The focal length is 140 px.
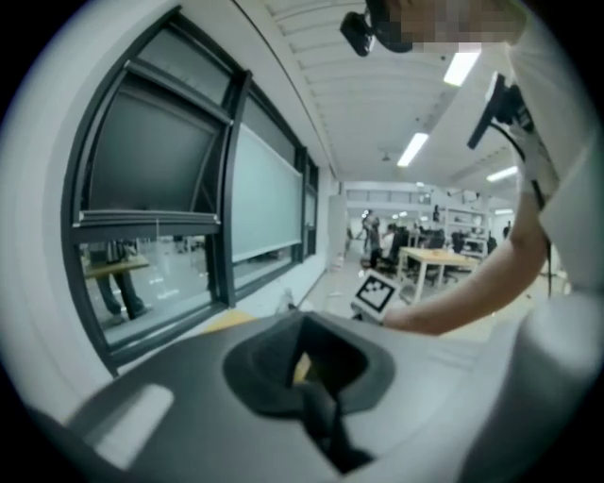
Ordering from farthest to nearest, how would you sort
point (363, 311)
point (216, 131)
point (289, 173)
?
point (289, 173), point (216, 131), point (363, 311)

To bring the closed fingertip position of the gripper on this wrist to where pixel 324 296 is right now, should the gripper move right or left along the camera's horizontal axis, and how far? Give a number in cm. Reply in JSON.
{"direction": "right", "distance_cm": 28.1}

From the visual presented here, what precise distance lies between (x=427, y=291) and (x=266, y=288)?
2.62 m

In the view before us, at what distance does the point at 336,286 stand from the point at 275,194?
174.3 cm

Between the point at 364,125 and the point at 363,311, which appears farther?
the point at 364,125

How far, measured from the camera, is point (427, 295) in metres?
1.82

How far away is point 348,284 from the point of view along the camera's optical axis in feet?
7.92

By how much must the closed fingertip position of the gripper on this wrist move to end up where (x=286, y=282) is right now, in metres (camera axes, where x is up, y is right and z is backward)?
(-0.463, -0.232, -1.628)

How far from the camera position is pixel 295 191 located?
2267 millimetres

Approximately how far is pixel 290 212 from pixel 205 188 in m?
1.34

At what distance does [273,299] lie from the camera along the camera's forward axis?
4.239ft

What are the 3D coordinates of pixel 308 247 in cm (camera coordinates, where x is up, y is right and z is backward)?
(-13.3, 8.4, -306.4)

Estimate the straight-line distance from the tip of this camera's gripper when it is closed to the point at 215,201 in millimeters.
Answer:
1067

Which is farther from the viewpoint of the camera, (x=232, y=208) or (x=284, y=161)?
(x=284, y=161)

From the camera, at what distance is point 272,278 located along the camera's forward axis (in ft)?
5.73

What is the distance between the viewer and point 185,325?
0.66 metres

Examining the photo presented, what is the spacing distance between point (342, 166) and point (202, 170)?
335.9 cm

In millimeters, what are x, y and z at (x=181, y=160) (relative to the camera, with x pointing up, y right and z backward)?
(563, -853, -726)

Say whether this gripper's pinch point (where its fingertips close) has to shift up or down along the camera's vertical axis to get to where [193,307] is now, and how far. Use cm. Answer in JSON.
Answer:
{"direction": "down", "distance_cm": 45.3}

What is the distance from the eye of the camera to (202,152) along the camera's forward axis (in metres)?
0.85

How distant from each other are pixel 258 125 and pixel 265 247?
1462 mm

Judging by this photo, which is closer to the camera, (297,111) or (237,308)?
(237,308)

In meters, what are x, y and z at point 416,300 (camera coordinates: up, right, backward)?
(-0.801, 1.522, -1.550)

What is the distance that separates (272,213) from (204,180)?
34.96 inches

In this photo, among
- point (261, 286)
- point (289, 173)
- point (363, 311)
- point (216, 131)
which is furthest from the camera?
point (289, 173)

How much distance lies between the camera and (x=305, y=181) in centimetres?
243.8

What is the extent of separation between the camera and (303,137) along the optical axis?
211.7 centimetres
